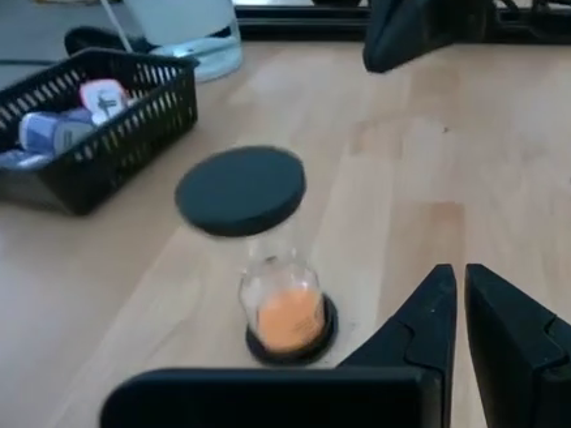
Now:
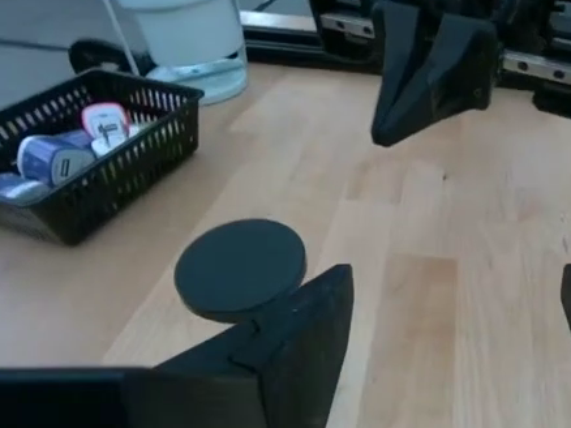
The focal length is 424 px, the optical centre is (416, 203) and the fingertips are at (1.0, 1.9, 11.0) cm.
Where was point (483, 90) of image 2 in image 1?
[476, 16]
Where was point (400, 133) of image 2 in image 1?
[394, 59]
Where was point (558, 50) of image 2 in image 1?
out of view
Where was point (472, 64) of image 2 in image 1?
out of view
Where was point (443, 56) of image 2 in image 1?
out of view
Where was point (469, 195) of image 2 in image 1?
[471, 144]
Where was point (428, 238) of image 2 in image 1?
[432, 185]
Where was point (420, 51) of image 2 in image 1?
out of view
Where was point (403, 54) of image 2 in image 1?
out of view
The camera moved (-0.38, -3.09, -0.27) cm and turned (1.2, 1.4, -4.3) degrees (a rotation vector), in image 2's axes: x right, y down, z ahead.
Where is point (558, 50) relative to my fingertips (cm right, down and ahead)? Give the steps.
In image 1: out of view, so can't triangulate
Estimated depth ≈ 22.4 cm
Right of the camera ≈ 7.6 cm
Down from the camera ≈ -8.2 cm
Offset = (right, down, depth) - fingertips = (7.6, -8.2, 22.4) - (1.0, 1.9, 11.0) = (6.6, -10.1, 11.4) cm
If I closed now, would that point be between the fingertips? no
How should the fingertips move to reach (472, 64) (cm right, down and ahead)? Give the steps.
In image 1: out of view, so can't triangulate
Estimated depth ≈ 23.2 cm
Right of the camera = (x - centre x) · depth / focal length = (472 - 416) · 23.2 / 424 = 3.1 cm
Down from the camera = (y - centre y) · depth / focal length = (64 - 203) · 23.2 / 424 = -7.6 cm
Offset = (right, down, depth) - fingertips = (3.1, -7.6, 23.2) - (1.0, 1.9, 11.0) = (2.1, -9.5, 12.2) cm
If I closed now, would that point be between the fingertips? no
